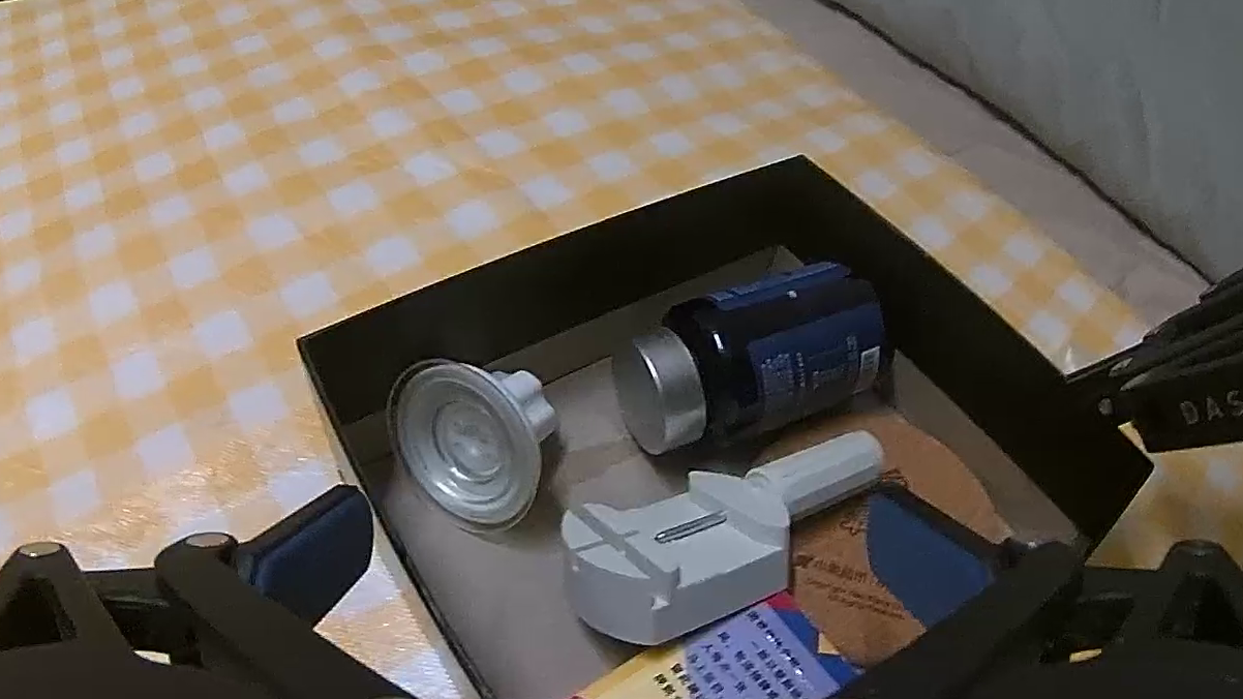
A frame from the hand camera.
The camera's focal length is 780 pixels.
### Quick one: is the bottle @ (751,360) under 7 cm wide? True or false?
true

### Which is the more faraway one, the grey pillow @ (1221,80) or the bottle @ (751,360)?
The grey pillow is deeper.

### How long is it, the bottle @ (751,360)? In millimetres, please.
Roughly 94 mm.

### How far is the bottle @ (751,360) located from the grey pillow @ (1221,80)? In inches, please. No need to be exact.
About 17 in, straight-line.

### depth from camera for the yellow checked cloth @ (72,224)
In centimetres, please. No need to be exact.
29 cm, roughly.

